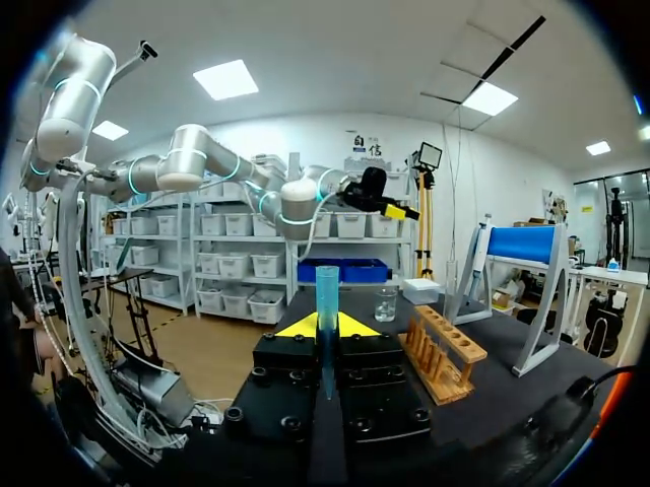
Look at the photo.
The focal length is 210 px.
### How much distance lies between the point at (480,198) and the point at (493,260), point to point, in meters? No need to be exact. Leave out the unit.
1.1

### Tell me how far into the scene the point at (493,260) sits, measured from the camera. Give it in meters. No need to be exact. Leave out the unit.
1.9

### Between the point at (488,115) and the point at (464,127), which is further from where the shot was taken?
point at (464,127)

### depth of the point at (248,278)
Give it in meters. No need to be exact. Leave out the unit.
2.0

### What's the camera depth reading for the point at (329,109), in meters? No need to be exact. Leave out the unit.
2.5

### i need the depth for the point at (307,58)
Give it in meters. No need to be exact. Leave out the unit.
1.5

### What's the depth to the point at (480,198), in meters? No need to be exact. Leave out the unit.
2.5

